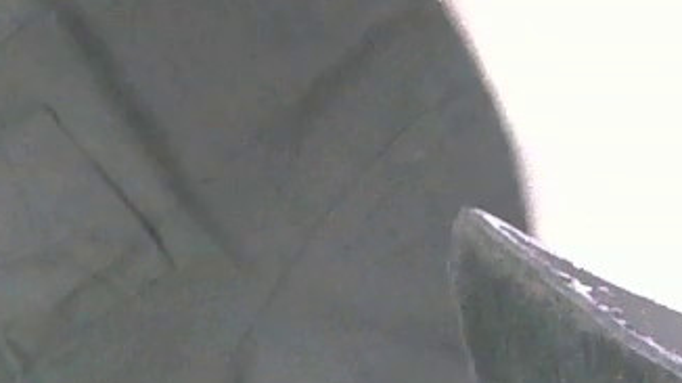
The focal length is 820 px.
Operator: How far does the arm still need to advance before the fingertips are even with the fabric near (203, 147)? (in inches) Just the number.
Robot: 7.1
